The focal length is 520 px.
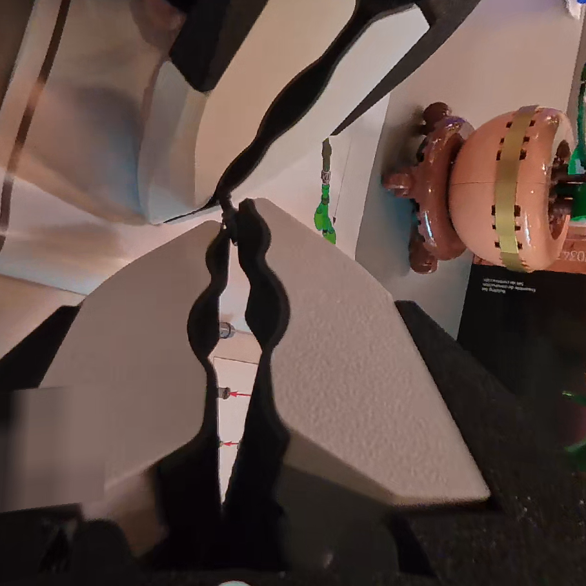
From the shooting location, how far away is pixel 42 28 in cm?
12.2

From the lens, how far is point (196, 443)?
0.231ft

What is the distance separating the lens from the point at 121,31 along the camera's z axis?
140 mm

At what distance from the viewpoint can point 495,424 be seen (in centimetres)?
7.8

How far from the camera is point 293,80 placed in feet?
0.41

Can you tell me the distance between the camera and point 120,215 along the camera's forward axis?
14.9cm

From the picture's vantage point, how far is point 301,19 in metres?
0.11

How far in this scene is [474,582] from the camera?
6.0 centimetres

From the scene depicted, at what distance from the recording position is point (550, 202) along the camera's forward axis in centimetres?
26.1
